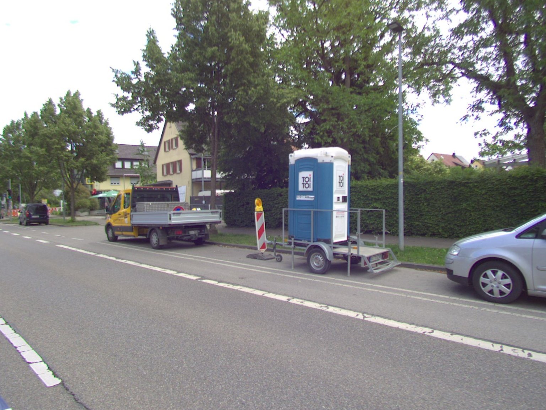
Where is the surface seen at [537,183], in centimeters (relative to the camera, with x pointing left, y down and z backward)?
(-779, -60, -1084)

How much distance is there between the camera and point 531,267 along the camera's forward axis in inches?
202

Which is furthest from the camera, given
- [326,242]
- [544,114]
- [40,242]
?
[40,242]

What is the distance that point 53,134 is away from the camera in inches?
976

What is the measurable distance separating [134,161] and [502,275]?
206ft

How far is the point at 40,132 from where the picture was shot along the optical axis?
2521cm

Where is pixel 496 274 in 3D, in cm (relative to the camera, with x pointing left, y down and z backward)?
(-331, 100, -541)

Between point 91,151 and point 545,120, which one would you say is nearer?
point 545,120

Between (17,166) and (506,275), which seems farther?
(17,166)

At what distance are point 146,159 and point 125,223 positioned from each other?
54742mm

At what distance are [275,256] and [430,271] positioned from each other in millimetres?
4045

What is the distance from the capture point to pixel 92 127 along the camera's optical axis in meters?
28.5

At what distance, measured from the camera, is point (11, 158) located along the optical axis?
123ft

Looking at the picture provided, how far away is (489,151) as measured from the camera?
28473mm

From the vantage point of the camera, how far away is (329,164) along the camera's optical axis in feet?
25.8

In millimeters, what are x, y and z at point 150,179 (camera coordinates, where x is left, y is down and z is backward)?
(19859, -4061, -56579)

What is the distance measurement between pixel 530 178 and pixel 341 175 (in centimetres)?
677

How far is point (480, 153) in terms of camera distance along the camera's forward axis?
29801 millimetres

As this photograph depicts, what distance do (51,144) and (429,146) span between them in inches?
1036

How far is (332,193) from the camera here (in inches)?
311

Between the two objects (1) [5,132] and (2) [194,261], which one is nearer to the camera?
(2) [194,261]

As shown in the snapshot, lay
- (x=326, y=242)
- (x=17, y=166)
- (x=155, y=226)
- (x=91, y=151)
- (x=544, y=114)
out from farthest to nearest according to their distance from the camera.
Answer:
(x=17, y=166) > (x=91, y=151) > (x=544, y=114) > (x=155, y=226) > (x=326, y=242)

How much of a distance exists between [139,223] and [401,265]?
353 inches
